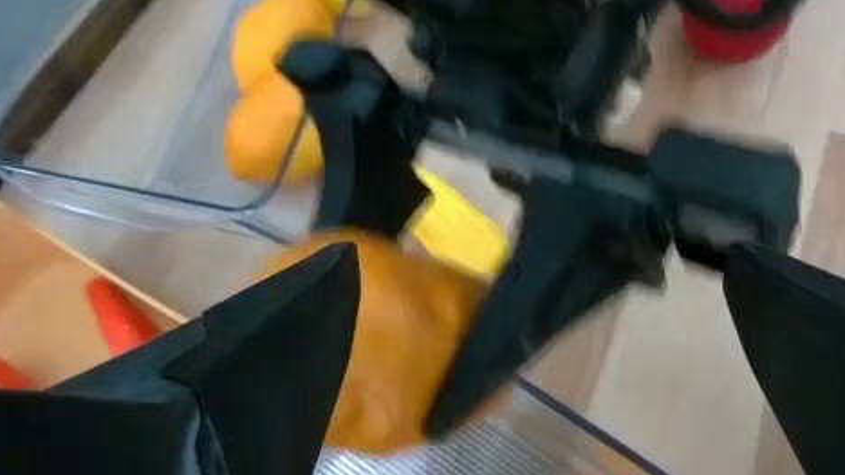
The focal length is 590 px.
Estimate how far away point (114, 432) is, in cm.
4.8
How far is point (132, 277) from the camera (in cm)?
36.0
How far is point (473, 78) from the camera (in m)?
0.187
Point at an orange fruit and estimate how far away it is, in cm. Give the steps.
Position in the image: (289, 17)
Opposite edges: (232, 58), (321, 1)
Size in the image = sqrt((321 - 232)^2 + (58 - 1)^2) = 106 px
Physical size: about 6.9 cm
Depth = focal length * physical size / size in the image = 590 * 6.9 / 106 = 38.4 cm
